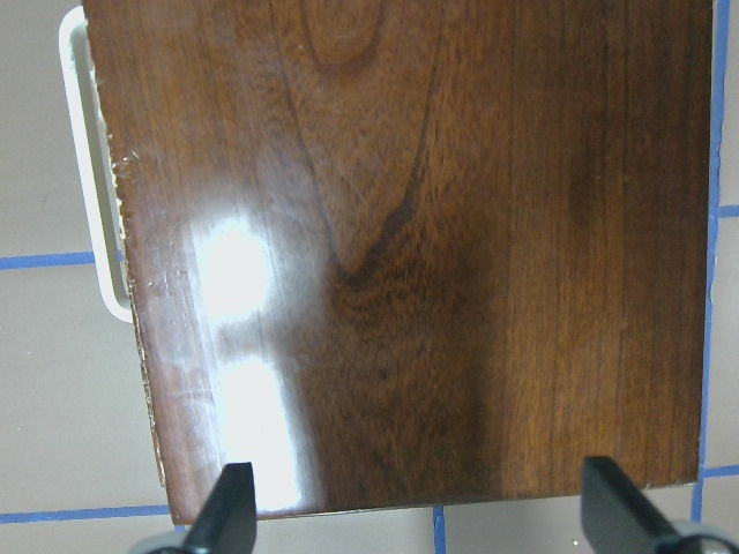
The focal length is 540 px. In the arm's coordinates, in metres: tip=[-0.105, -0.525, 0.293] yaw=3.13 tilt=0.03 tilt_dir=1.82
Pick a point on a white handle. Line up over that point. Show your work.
White handle: at (90, 149)
Where the gripper would land: (398, 370)
Error right in the picture ~ -0.160 m
Error up in the picture ~ 0.111 m
Picture right, in the arm's axes = (cos(yaw), sin(yaw)) = (cos(3.13), sin(3.13)) = (-1.000, 0.012)
Picture up, in the arm's axes = (-sin(yaw), cos(yaw)) = (-0.012, -1.000)
Move = error right * picture right + error up * picture up = -0.160 * (-1.000, 0.012) + 0.111 * (-0.012, -1.000) = (0.159, -0.113) m
Target = tip + move = (-0.105, -0.525) + (0.159, -0.113) = (0.054, -0.638) m
Length of the move = sqrt(0.159**2 + (-0.113)**2) = 0.195 m
Lined up already (within 0.02 m)? 0.195 >= 0.02, so no
